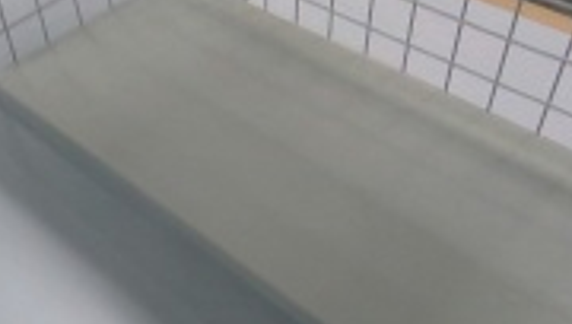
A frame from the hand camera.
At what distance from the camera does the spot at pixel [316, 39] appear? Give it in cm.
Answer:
The spot at pixel [316, 39] sits about 40.9 cm away.
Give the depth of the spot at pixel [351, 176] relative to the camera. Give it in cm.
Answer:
33.0 cm, roughly.
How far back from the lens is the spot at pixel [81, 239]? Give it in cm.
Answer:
I'd estimate 32.1 cm.
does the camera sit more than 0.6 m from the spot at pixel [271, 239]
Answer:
no
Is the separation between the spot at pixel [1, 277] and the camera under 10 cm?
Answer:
no
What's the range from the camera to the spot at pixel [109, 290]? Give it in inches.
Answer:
It's about 11.9 in away.
